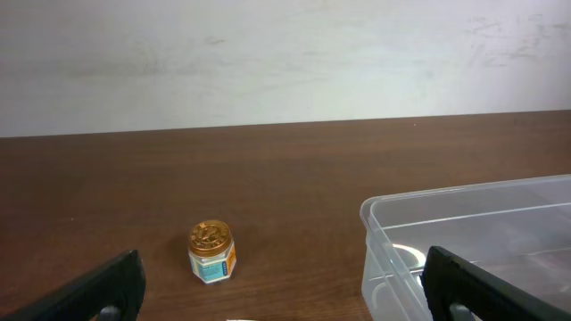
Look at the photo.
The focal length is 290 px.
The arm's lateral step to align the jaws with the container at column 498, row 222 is 206 millimetres right.
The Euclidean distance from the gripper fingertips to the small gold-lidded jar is 189 millimetres.
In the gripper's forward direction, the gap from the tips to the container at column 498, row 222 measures 155 millimetres.
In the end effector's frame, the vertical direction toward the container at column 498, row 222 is down.
